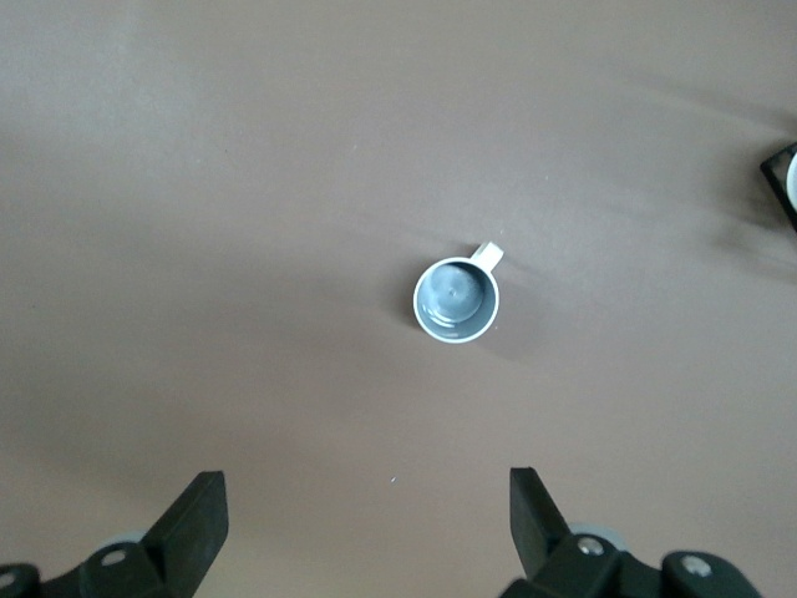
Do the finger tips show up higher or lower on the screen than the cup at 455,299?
lower
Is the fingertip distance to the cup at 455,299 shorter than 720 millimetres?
yep
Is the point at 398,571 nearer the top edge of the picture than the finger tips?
nope
